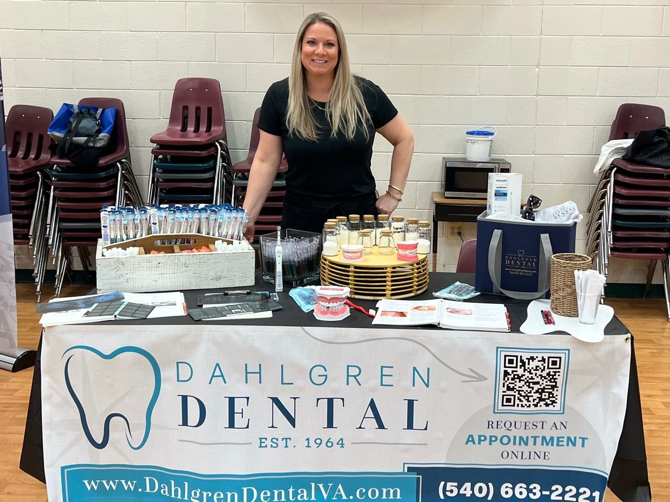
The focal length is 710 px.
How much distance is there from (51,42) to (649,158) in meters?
3.98

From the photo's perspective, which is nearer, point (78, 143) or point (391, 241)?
point (391, 241)

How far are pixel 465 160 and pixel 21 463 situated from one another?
3348mm

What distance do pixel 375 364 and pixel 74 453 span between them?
0.93 meters

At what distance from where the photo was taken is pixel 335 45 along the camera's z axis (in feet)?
9.04

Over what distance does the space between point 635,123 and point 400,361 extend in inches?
133

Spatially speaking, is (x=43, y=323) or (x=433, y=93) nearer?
(x=43, y=323)

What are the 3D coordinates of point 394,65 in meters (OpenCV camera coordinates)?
(0.40, -1.25, 4.79)

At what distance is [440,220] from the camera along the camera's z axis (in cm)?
455

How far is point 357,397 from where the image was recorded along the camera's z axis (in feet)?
6.74

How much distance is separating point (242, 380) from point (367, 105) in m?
1.38

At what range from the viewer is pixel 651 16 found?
15.4 ft

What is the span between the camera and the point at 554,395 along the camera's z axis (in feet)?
6.61

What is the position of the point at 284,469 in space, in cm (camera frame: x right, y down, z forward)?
(-15, 64, 209)

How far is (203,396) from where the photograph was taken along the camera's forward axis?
6.81ft

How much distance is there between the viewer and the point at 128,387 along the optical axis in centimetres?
208

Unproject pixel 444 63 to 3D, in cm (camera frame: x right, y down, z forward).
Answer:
(73, -126, 479)

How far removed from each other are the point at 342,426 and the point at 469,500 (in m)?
0.43

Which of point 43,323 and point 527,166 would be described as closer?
point 43,323

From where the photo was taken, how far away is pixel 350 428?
206 cm

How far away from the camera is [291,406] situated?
2.07m
